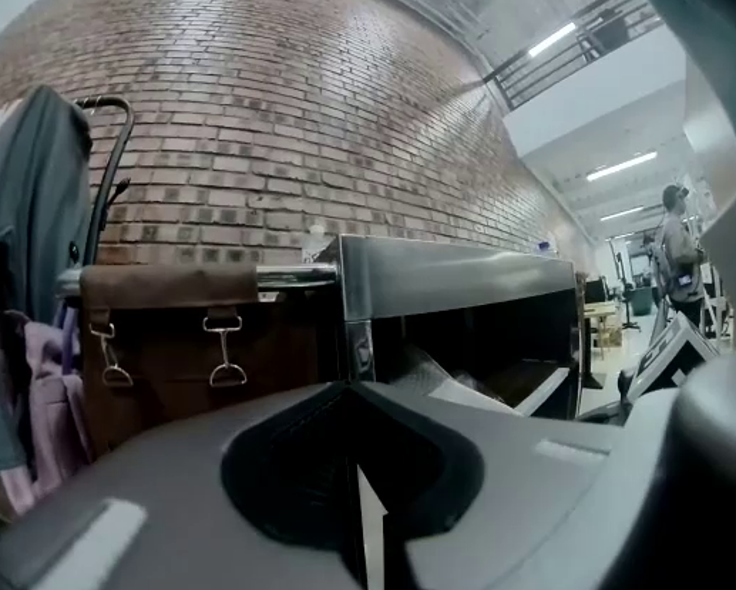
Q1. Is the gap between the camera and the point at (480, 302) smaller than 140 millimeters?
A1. no

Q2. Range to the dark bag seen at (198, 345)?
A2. around 143 millimeters

